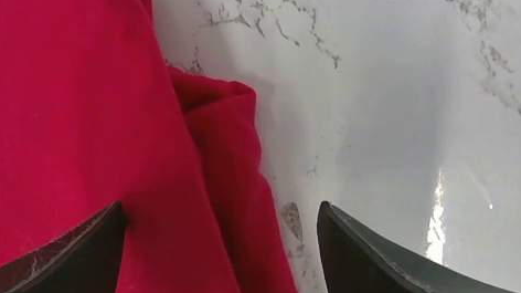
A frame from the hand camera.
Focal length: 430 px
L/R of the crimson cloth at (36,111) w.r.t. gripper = left
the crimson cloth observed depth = 6.3 inches
